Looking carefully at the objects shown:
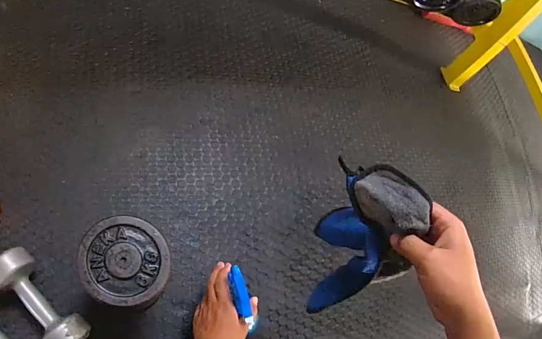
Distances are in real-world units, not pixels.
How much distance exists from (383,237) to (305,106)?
0.615 meters

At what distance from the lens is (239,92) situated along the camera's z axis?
2.917ft

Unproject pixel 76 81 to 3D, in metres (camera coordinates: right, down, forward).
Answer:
(-0.431, -0.208, 0.756)

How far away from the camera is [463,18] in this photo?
97.3 cm

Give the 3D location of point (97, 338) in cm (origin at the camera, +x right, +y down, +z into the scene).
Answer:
(-30.2, 31.2, 57.9)

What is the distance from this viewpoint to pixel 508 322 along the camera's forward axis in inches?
39.42

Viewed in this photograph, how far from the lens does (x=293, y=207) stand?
83.1 centimetres

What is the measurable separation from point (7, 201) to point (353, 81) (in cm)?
94.4

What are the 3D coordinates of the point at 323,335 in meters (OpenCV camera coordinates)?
(0.127, 0.346, 0.743)

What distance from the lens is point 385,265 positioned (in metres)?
0.380

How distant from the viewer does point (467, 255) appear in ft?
1.030

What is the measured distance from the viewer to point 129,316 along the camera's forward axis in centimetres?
61.1

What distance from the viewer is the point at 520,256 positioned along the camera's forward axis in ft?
3.617

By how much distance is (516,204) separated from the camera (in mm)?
1166
